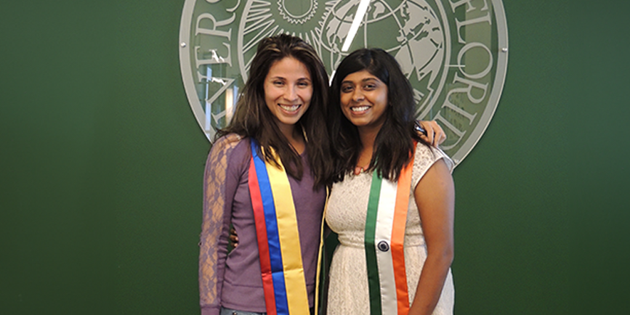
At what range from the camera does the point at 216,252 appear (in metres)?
1.30

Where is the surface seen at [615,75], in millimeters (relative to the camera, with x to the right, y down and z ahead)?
(1068, -290, 1831)

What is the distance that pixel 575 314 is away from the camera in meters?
1.83

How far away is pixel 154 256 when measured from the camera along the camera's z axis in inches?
71.2

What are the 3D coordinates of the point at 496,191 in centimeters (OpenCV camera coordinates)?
(64, 12, 181)

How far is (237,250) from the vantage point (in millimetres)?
1343

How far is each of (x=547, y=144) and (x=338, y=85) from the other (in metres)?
0.88

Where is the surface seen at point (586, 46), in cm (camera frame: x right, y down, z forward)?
(96, -39, 182)

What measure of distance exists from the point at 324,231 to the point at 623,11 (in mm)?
1335

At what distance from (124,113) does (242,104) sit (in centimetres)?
62

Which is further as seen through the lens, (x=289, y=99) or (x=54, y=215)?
(x=54, y=215)

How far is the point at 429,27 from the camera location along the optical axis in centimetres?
178

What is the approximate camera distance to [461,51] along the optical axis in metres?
1.78

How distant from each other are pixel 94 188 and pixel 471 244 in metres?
1.33

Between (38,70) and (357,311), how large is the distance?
1361 mm

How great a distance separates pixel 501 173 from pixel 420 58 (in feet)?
1.62

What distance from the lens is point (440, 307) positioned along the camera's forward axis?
4.23ft

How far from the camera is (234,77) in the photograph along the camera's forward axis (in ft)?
5.79

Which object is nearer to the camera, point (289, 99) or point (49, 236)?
point (289, 99)

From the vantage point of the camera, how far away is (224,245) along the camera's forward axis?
1328 millimetres

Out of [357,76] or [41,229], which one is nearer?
[357,76]
